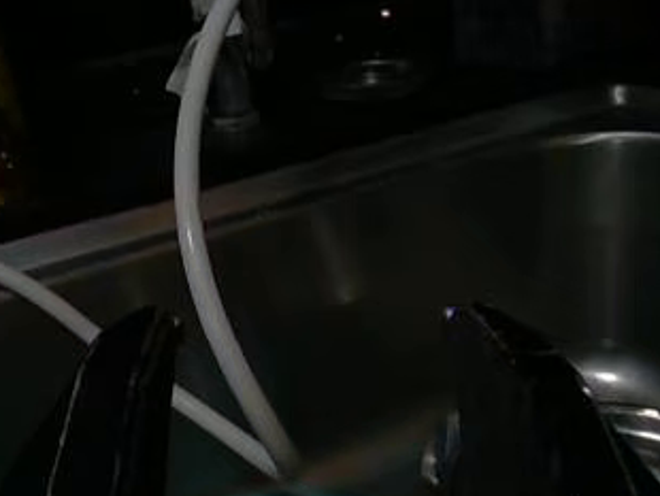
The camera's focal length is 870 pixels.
how far away is point (582,318) from the camera in this shot
Report lengths in metres. Roughly is fine. Leave out the unit.
Answer:
0.57
how far away is point (565,216) from the camera in this shot
Report lengths in metres. Roughly is fine. Leave out the unit.
Answer:
0.56
how far away is point (401,482) from the camera in this shot
Report lengths in metres. Roughly is fine. Leave out the unit.
Answer:
0.52
how far away is point (609,190) from the camera in this shot
Report lengths in metres. Roughly is fine. Leave out the unit.
Answer:
0.55
how far away is point (392,384) from the camera in this shot
Report lengths in metres. Roughly is fine. Leave out the unit.
Answer:
0.54
how far away is point (392,241) from the camera in this shot
Report lengths in metres. Roughly is fine. Leave out the unit.
Answer:
0.52
From where this photo was taken, how far away is point (322,471)? Report lengths in metres. Roughly is fine. Leave out the unit.
Answer:
0.52
